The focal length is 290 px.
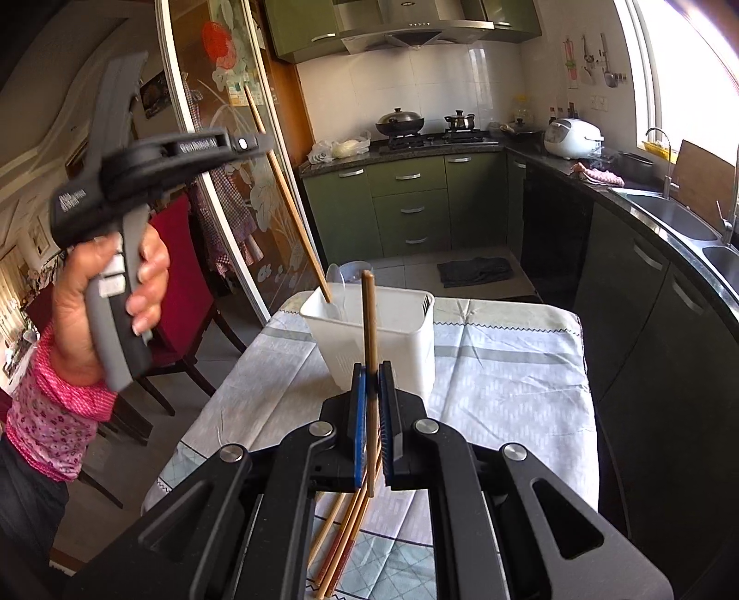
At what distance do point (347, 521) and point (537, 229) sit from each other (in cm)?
147.0

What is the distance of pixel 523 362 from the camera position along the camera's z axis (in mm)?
375

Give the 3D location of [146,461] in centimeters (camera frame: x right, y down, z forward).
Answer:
(-122.1, 86.7, 103.4)

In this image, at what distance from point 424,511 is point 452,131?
198.8 centimetres

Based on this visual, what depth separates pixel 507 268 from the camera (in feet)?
5.551

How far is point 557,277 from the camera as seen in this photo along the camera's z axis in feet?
3.641

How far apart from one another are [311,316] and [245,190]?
3.252 ft

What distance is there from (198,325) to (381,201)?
1259 mm

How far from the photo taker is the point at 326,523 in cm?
25.3

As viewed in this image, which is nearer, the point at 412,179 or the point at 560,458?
the point at 560,458

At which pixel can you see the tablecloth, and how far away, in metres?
(508, 393), 0.343 metres

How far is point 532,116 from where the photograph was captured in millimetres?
1466

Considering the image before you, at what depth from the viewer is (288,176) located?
4.938ft

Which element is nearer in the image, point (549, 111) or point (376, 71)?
point (549, 111)

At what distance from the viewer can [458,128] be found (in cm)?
154.7

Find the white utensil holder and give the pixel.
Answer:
[384,337]

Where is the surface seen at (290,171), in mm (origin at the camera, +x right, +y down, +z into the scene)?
(-452, -784, 1501)

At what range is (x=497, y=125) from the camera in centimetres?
161.4

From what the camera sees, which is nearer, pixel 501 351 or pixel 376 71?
pixel 501 351
